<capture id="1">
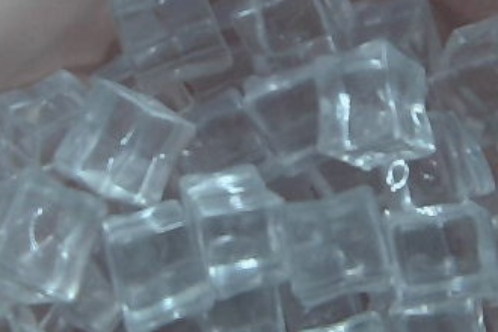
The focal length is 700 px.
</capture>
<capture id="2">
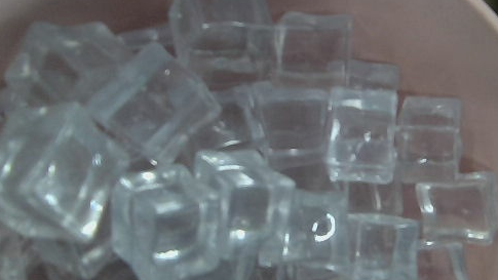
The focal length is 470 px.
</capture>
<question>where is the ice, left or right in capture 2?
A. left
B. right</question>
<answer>B. right</answer>
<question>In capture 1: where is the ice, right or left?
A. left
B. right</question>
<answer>B. right</answer>
